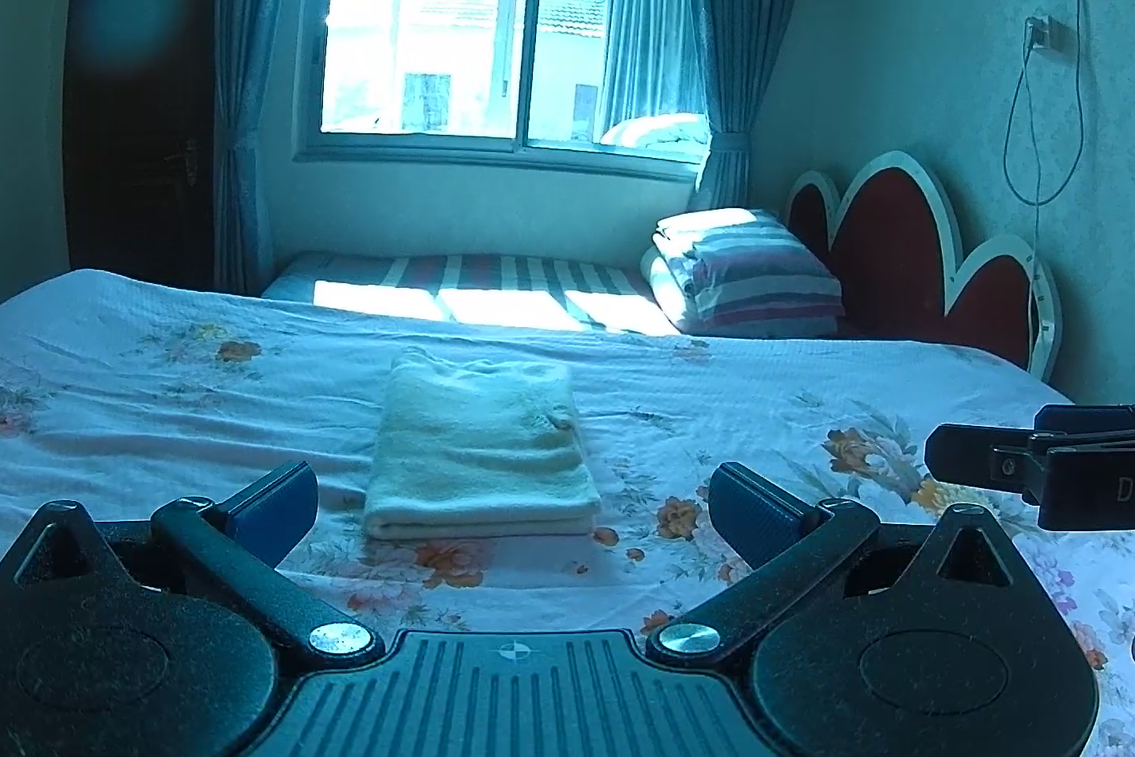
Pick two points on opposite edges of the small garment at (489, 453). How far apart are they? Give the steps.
Actual span: about 17.1 cm
Edge pixels: (375, 441), (584, 463)
Apparent span = sqrt((584 - 375)^2 + (463 - 441)^2) = 210 px
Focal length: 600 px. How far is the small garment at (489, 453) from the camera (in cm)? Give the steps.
Distance = focal length * actual span / apparent span = 600 * 17.1 / 210 = 48.9 cm
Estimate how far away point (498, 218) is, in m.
2.34
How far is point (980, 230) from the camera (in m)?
1.25
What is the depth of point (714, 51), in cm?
202.2
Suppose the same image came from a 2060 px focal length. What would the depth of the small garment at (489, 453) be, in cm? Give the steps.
Distance = focal length * actual span / apparent span = 2060 * 17.1 / 210 = 167.7 cm
